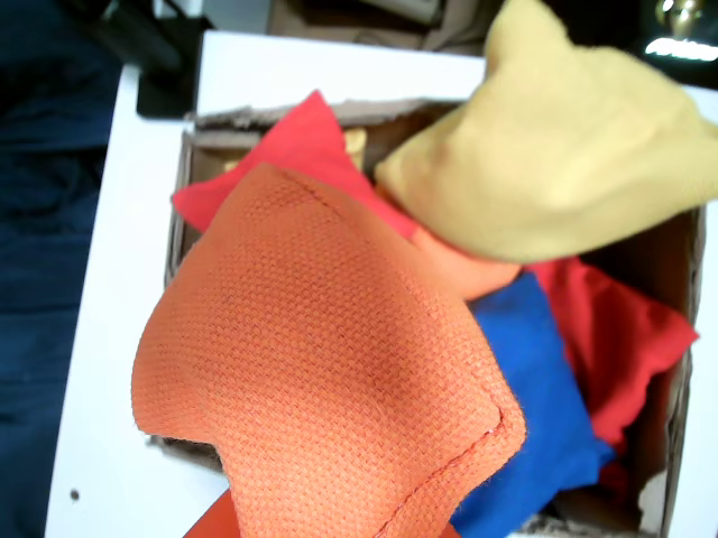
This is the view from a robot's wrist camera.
yellow bag pixel: (561, 147)
blue bag in view: Yes
box in view: Yes
